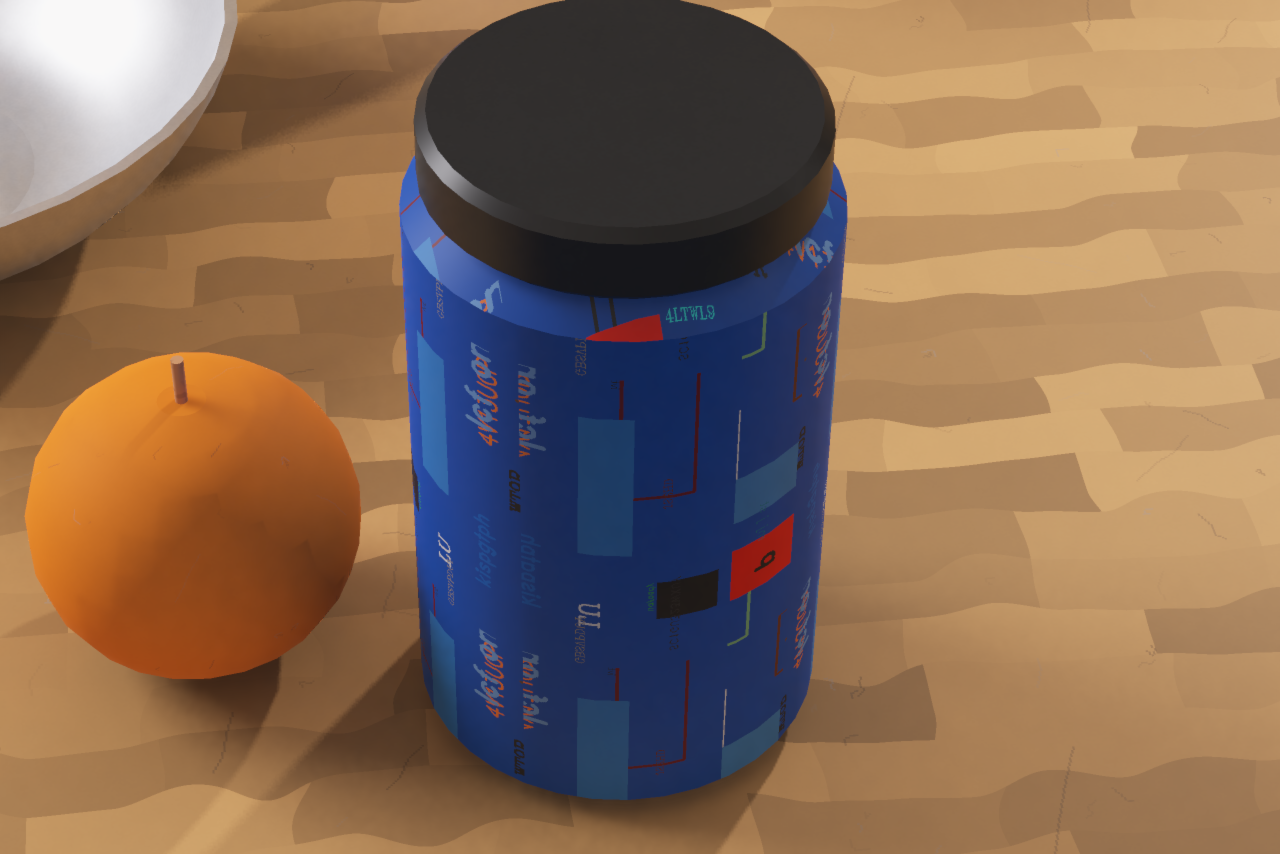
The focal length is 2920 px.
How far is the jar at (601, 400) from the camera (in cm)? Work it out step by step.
Real span ~ 7.6 cm
Edge pixels: (409, 400), (832, 400)
Apparent span = 832 - 409 = 423 px
Depth = focal length * real span / apparent span = 2920 * 7.6 / 423 = 52.5 cm
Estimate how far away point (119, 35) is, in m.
0.732
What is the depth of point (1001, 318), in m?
0.683
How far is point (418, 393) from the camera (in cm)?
52.5
